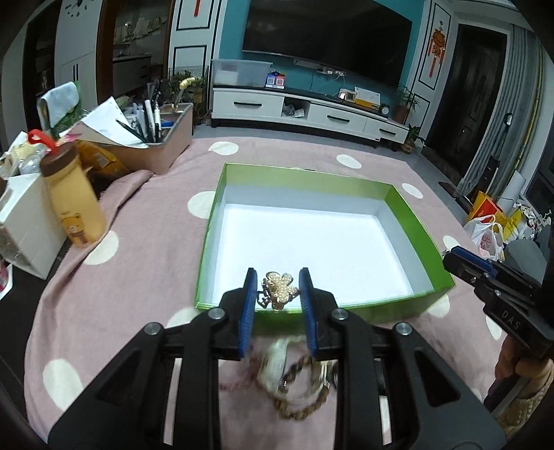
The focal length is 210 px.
1. How far does the point at <369, 285> lie from the point of view of this shot?
0.251 m
2. distance from camera to the point at <125, 249>?
0.229 m
3. Please report the distance between the lens and the point at <441, 215>.
0.429 m
4. Estimate depth: the point at <304, 137>.
1.807 m
5. Q: distance between the point at <441, 215> and the point at <164, 70>?
2.278 m
6. Tell me how far into the scene the point at <217, 333> sits, measured from the camera.
0.068 m
7. between the point at <353, 101> and the point at <164, 70> which is further from camera
The point at <353, 101>
